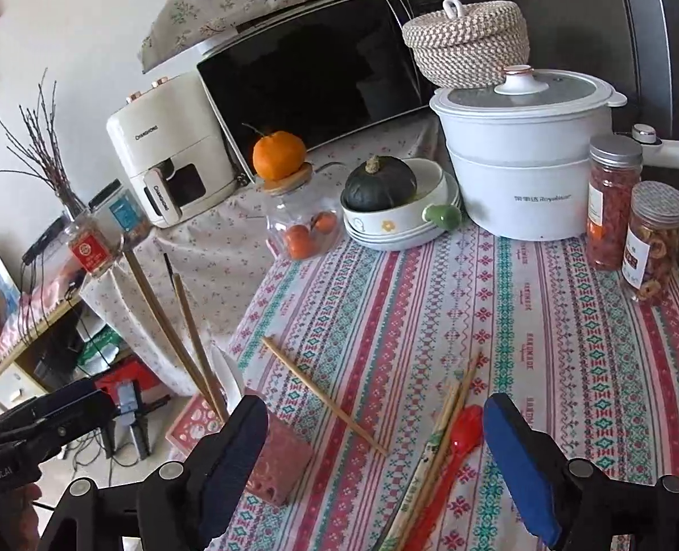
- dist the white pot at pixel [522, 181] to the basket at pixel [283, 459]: 0.36 m
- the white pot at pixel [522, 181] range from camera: 0.33 m
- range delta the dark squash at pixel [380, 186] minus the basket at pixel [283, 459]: 0.18 m
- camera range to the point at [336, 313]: 0.43 m
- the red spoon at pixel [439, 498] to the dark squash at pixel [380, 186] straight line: 0.37 m
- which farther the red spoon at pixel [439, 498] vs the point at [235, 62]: The point at [235, 62]
